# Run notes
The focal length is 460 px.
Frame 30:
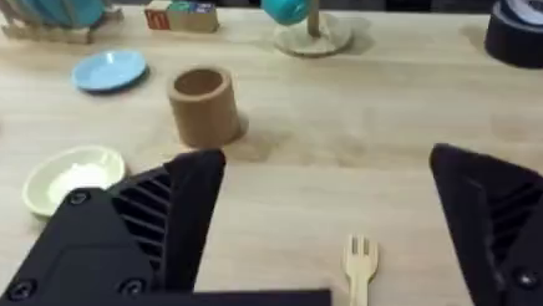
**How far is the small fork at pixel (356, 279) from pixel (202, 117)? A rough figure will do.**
approx. 0.19 meters

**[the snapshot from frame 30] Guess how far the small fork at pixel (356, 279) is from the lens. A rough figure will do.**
approx. 0.31 meters

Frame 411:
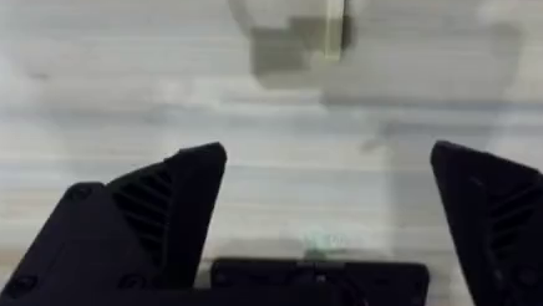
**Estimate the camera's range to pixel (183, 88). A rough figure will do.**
approx. 0.35 meters

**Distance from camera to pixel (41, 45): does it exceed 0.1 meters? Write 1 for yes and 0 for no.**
1

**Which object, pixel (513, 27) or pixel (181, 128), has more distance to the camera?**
pixel (181, 128)

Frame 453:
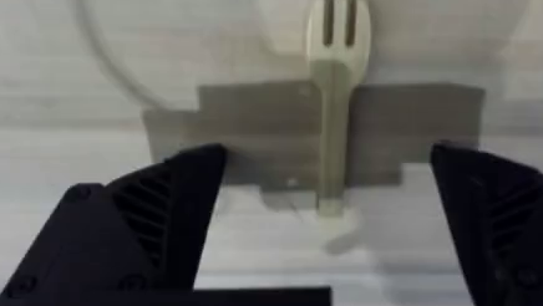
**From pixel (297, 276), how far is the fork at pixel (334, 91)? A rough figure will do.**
approx. 0.12 meters

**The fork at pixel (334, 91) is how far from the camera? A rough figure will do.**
approx. 0.19 meters

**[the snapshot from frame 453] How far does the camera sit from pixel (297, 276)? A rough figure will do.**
approx. 0.25 meters

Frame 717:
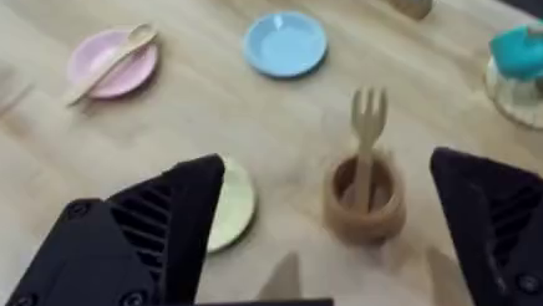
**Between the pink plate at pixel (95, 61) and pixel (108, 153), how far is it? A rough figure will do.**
approx. 0.10 meters

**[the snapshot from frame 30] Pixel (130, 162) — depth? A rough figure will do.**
approx. 0.43 meters

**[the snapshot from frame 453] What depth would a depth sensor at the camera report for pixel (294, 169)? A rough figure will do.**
approx. 0.22 meters

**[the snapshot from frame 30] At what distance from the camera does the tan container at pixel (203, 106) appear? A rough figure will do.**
approx. 0.40 meters

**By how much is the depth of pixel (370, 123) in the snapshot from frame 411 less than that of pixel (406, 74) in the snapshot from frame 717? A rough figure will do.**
0.07 meters

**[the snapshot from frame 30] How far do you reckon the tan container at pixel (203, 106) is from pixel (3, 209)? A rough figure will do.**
approx. 0.18 meters

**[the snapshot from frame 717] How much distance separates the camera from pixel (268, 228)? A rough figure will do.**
approx. 0.37 meters

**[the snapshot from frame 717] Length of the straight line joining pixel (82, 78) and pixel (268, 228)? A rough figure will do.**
approx. 0.23 meters

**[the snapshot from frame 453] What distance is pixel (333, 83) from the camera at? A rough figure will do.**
approx. 0.18 meters

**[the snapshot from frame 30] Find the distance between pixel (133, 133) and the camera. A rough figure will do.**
approx. 0.46 meters

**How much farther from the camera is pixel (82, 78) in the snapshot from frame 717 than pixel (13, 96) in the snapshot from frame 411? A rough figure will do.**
0.07 meters

